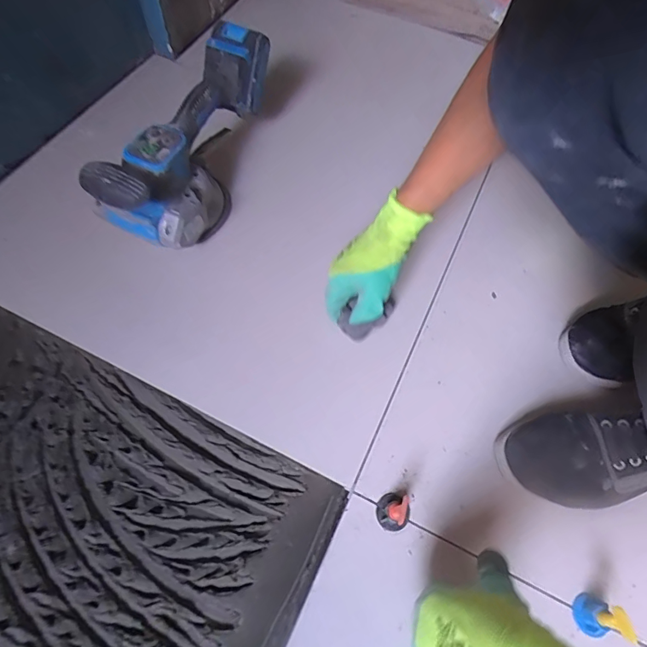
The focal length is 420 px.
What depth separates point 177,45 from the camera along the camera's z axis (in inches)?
26.50

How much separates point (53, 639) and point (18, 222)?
478mm

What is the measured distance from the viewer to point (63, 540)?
408 millimetres

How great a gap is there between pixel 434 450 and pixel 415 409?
4.9cm

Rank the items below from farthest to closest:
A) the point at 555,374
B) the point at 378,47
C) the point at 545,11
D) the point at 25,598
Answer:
the point at 378,47 → the point at 555,374 → the point at 25,598 → the point at 545,11

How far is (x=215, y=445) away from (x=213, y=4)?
0.735m

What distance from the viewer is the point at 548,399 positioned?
0.497 m

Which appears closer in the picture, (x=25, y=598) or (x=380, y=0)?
(x=25, y=598)

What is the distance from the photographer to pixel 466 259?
56.7cm

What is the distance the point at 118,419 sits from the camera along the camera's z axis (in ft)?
1.525

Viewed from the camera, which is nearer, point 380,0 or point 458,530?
point 458,530

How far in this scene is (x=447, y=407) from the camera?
19.29 inches

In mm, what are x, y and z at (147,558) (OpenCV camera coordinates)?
(-170, 228, 407)

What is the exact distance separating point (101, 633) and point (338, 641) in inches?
8.40

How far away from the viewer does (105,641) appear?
37.6 centimetres

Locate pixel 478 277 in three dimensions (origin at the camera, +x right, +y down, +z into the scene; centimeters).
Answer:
(20.8, -6.2, 56.3)

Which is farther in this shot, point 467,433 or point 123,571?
point 467,433

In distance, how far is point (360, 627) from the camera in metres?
0.390

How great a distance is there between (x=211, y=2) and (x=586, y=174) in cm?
73.8

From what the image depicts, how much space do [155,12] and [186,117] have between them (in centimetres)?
31.5

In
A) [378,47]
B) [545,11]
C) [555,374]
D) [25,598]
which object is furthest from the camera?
[378,47]

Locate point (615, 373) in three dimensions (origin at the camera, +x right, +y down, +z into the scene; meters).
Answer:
(0.341, 0.058, 0.490)

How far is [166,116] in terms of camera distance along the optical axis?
766 mm
